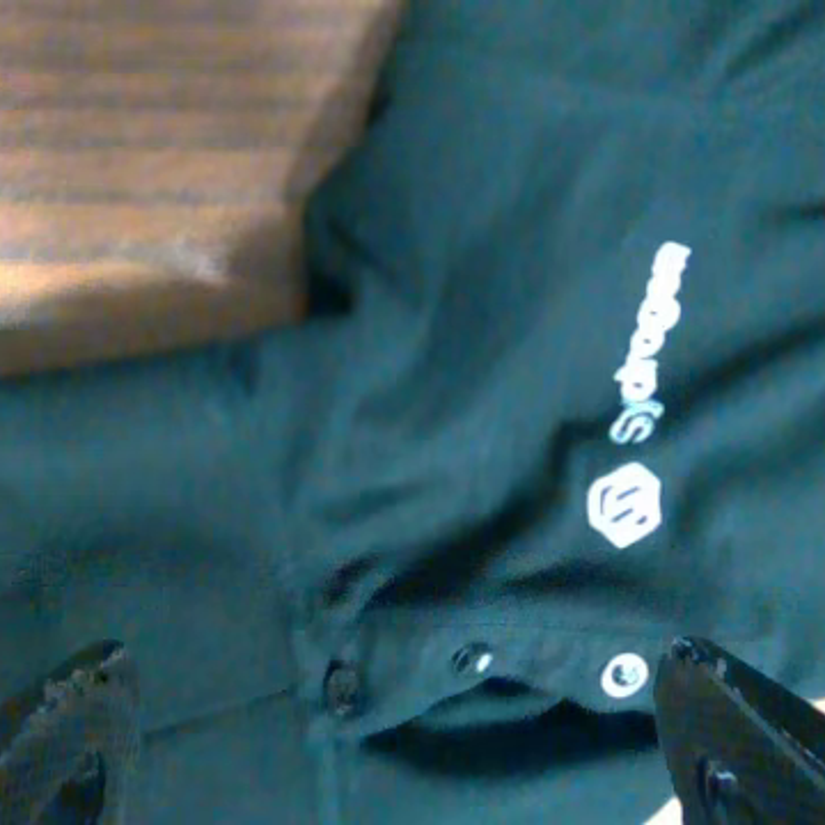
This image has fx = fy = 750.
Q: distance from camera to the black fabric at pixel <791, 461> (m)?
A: roughly 0.234 m
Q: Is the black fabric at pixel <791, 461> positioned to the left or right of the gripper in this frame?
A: right
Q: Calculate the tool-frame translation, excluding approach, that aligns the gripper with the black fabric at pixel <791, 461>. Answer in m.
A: right by 0.123 m; down by 0.044 m
